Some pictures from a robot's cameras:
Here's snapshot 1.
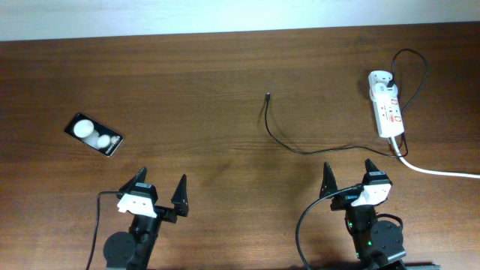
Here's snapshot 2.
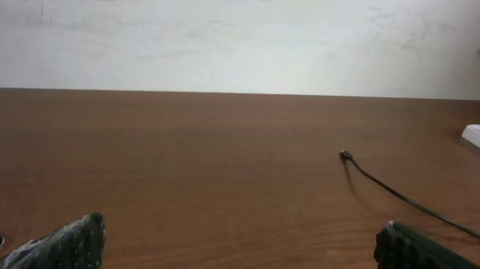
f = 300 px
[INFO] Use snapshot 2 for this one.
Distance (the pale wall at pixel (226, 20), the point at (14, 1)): 34.8 centimetres
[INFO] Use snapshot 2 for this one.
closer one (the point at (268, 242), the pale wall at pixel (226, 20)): the point at (268, 242)
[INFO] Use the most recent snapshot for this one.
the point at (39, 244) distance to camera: 7.3 centimetres
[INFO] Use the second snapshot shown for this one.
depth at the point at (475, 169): 49.2 centimetres
